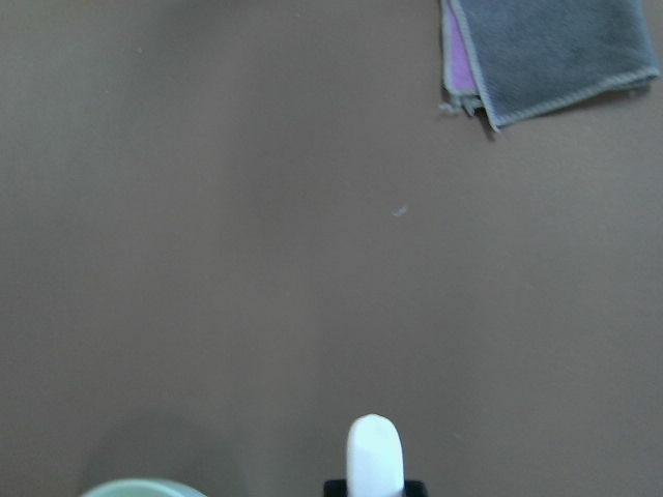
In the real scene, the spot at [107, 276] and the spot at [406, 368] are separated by 0.24 metres, point to point.
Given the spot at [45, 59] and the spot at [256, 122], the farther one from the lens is the spot at [45, 59].
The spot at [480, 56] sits 0.33 metres from the camera.
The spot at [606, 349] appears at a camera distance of 0.28 metres.
